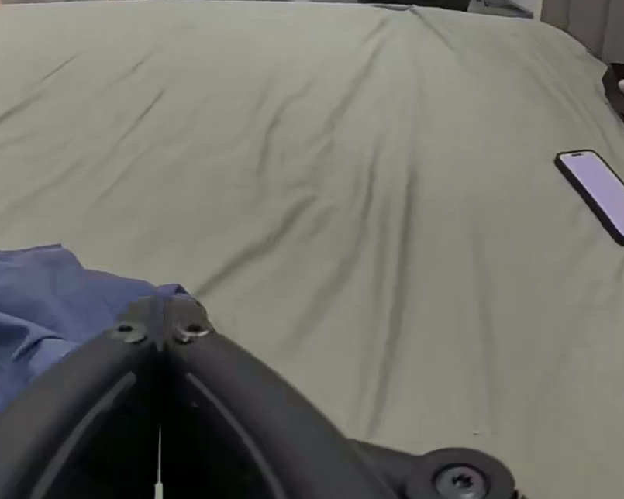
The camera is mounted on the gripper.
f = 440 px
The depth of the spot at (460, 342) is 0.344 m.
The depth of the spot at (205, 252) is 0.377 m.
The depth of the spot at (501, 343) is 0.345 m.
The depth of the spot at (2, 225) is 0.351 m.
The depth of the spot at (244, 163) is 0.478 m.
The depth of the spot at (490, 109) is 0.631 m.
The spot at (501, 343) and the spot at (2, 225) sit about 0.456 m from each other.
